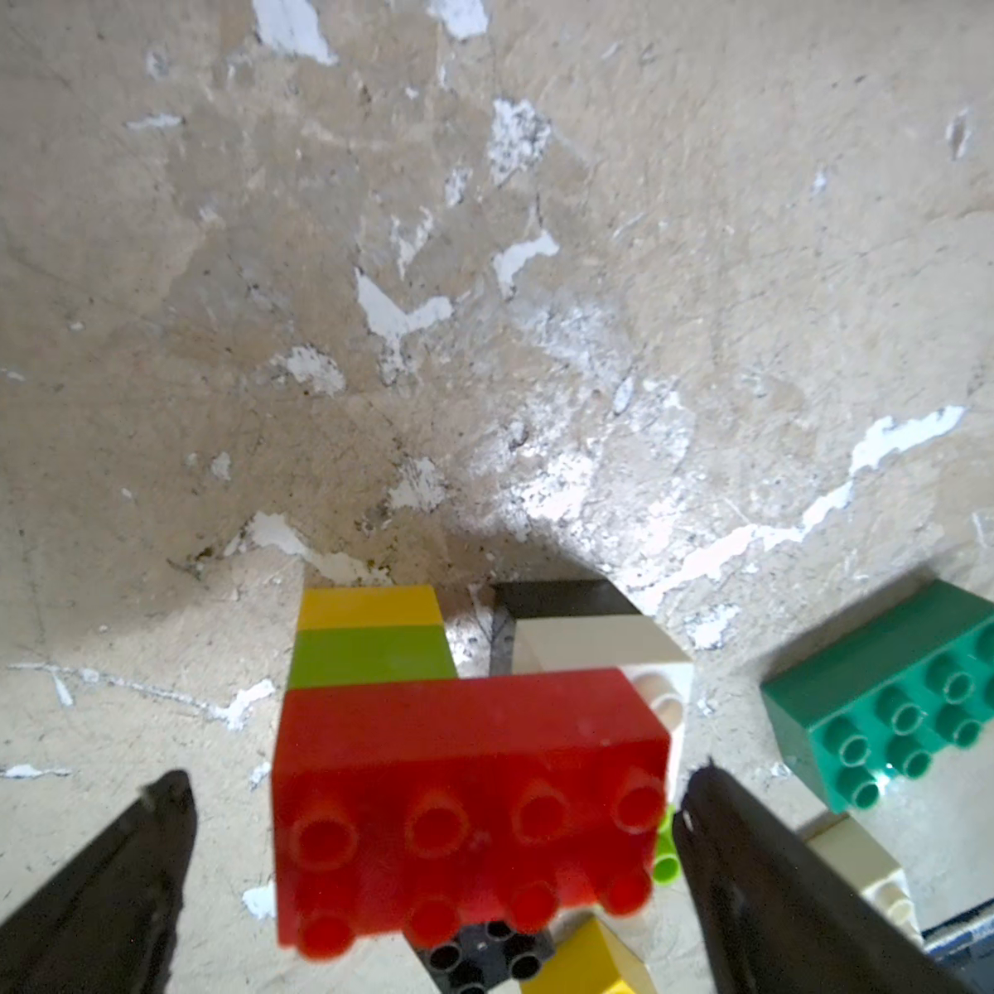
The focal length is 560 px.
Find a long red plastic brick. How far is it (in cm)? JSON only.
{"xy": [472, 758], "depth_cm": 8.3}
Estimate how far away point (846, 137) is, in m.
0.130
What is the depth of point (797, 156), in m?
0.129
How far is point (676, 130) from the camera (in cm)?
12.4
